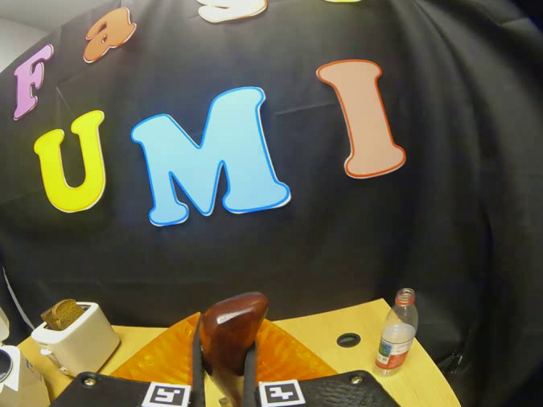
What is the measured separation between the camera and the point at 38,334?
1.119 ft

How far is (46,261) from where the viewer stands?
63.4 centimetres

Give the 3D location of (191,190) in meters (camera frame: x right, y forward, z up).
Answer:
(-0.186, 0.581, 0.036)

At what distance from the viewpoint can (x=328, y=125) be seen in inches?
21.16

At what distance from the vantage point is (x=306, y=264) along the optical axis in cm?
60.0

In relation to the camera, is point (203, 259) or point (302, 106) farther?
point (203, 259)

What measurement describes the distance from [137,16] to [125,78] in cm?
27.9

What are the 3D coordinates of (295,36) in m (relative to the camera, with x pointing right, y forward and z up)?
(0.085, 0.518, 0.465)

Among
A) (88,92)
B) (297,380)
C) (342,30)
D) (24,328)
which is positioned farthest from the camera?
(24,328)

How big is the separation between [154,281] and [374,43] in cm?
93.1

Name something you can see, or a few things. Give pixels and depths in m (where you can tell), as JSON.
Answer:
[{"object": "wooden spoon", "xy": [232, 325], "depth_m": 0.093}, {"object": "white toaster", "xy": [76, 341], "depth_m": 0.386}, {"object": "small plastic bottle", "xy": [397, 334], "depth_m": 0.336}, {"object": "wooden table", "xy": [429, 392]}]

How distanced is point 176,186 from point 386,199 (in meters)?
0.498

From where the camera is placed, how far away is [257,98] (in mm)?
538

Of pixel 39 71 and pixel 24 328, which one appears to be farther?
pixel 24 328

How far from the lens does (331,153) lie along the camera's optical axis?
54.7 cm

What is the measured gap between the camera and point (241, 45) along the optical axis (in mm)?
529

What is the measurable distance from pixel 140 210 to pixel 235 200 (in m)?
0.258

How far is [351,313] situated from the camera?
2.012 ft
